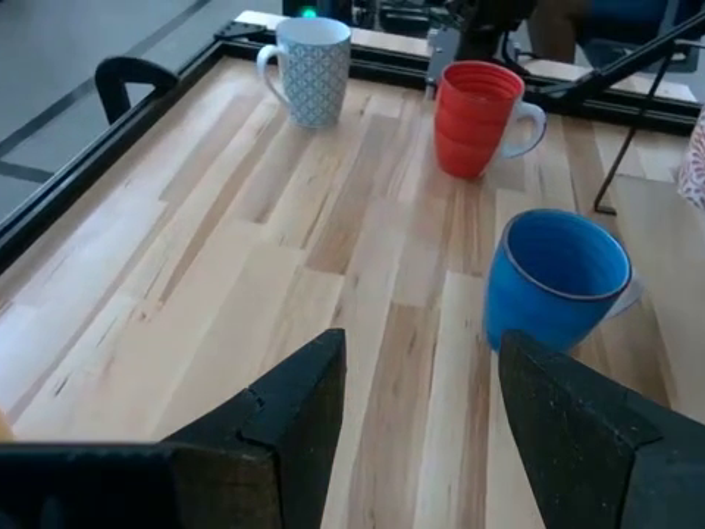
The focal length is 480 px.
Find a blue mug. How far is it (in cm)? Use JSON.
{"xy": [561, 265], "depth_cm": 36.8}
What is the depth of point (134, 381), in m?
0.337
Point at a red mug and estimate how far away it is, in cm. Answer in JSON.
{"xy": [479, 105], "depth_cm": 46.2}
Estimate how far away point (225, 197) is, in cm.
48.2
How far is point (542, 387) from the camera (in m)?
0.084
